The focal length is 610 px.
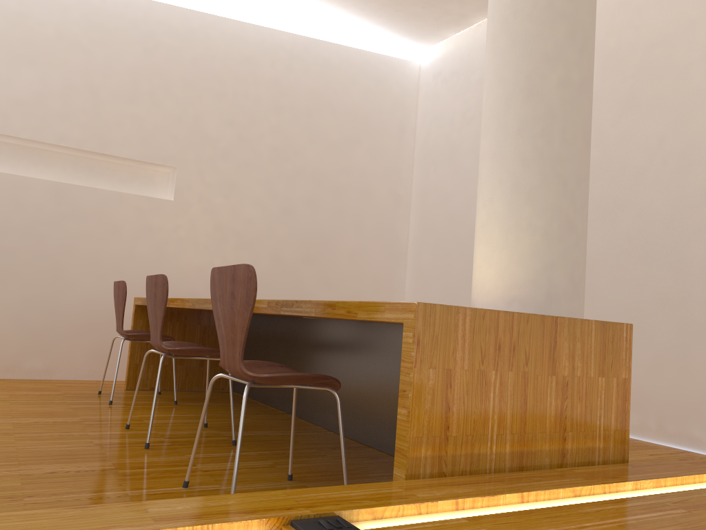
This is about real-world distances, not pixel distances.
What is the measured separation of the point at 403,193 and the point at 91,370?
3118 millimetres

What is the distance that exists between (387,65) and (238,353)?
183 inches

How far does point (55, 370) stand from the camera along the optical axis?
4.26m

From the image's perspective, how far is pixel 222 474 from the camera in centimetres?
211

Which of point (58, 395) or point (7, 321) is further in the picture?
point (7, 321)

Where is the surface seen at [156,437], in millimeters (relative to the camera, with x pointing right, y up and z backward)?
(-843, -739, -2628)

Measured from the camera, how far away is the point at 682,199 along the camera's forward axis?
3517mm

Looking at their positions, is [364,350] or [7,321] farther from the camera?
[7,321]

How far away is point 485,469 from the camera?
1.43 m

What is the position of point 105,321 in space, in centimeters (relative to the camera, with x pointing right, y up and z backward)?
(-180, -41, -444)

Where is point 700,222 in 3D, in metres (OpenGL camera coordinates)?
(1.94, 0.24, -3.41)

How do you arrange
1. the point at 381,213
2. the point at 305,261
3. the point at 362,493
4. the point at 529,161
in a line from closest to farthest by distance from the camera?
the point at 362,493, the point at 529,161, the point at 305,261, the point at 381,213

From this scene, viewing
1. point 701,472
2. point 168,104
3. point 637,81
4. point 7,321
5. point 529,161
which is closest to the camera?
point 701,472

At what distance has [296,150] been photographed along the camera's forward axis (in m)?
5.28

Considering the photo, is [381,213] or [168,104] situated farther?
[381,213]

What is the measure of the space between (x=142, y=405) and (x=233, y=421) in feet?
3.57

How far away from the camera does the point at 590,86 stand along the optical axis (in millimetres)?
2354

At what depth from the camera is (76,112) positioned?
4402 mm

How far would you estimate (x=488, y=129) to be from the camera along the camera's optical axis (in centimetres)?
240

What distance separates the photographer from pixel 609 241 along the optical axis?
3.91m

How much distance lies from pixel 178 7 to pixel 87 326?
2552 mm

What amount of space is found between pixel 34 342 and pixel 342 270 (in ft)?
8.16

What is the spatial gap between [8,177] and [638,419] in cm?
434
